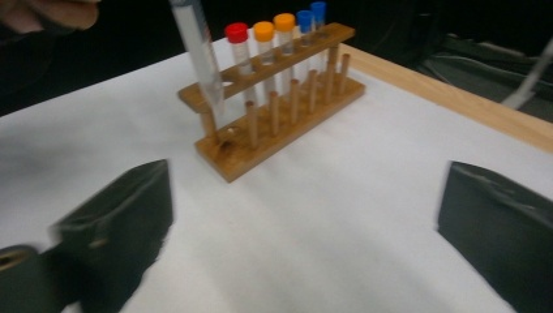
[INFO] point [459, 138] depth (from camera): 0.335 m
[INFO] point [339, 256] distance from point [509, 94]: 1.684 m
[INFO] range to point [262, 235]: 0.257 m
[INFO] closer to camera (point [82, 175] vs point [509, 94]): point [82, 175]
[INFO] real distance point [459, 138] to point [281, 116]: 0.215 m
